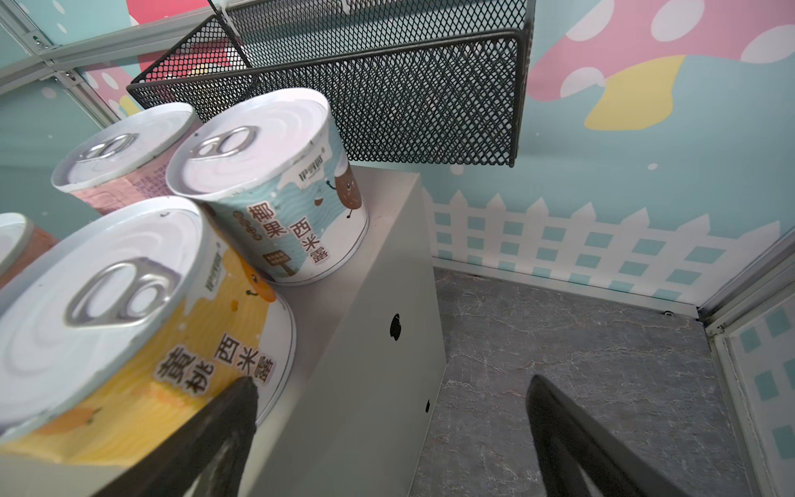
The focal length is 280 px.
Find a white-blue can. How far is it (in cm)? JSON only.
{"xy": [263, 164], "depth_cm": 10.8}
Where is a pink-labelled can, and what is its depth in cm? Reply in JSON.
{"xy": [112, 171], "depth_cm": 13.3}
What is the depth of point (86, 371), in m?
0.07
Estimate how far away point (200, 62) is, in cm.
32.9
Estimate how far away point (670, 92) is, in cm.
27.2
